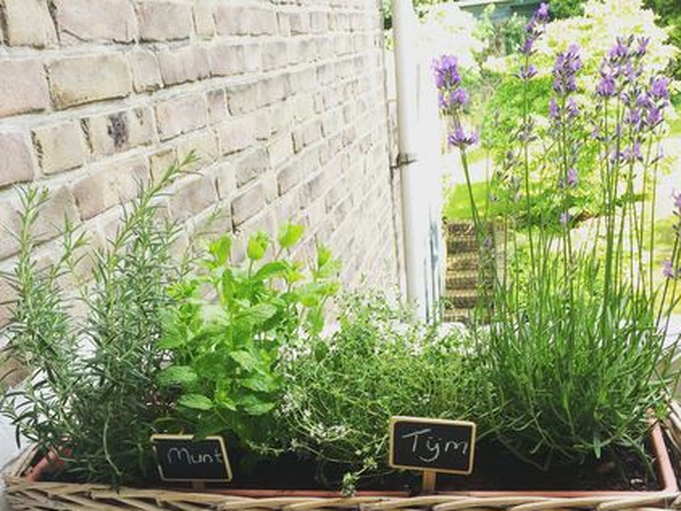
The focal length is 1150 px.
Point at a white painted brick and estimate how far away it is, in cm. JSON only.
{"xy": [89, 81], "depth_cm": 176.6}
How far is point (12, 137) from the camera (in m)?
1.587
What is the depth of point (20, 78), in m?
1.604
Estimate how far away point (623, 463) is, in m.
1.598
